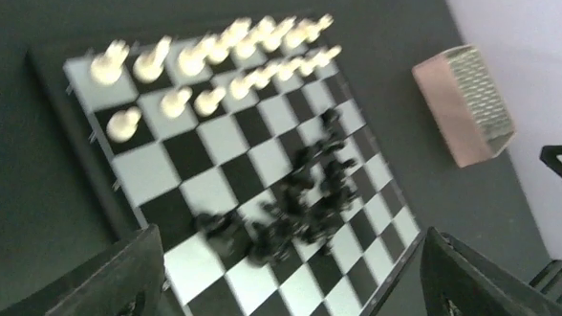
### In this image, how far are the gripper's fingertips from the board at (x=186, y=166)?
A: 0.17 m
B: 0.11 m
A

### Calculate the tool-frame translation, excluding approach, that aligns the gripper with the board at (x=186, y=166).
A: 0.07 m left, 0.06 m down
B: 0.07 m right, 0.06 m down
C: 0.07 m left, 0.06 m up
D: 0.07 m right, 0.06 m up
A

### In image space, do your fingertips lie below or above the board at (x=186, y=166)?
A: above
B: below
B

